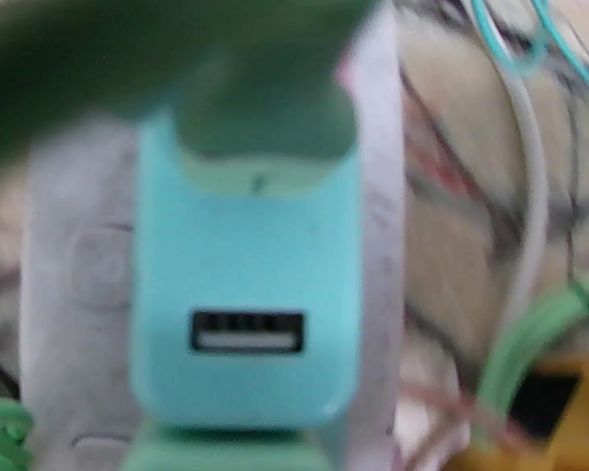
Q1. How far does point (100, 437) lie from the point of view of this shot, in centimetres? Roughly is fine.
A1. 9 cm

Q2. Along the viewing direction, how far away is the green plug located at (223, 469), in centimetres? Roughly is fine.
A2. 5 cm

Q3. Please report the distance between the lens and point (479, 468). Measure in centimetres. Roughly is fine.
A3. 8 cm

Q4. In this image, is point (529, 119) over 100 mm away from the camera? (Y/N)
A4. Y

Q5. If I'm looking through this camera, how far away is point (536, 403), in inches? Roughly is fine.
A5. 5 in

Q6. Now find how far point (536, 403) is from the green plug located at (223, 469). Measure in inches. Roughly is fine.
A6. 4 in

